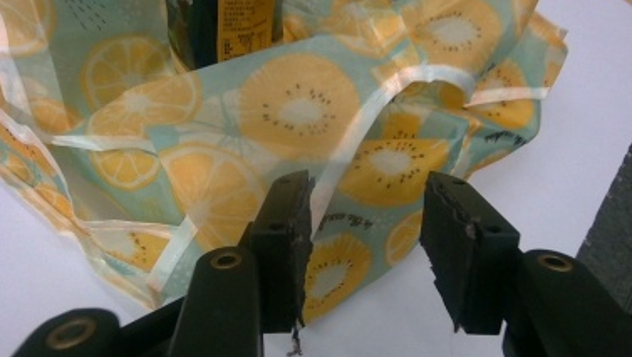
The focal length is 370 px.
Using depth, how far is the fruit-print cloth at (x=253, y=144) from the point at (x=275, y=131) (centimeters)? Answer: 1.2 cm
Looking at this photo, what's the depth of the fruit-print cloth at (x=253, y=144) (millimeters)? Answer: 133 mm
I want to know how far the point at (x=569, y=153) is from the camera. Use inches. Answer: 9.8 in
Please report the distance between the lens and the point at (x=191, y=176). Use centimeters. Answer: 12.8 cm
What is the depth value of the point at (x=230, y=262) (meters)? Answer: 0.073 m
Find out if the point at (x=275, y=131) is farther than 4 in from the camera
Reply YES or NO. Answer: YES
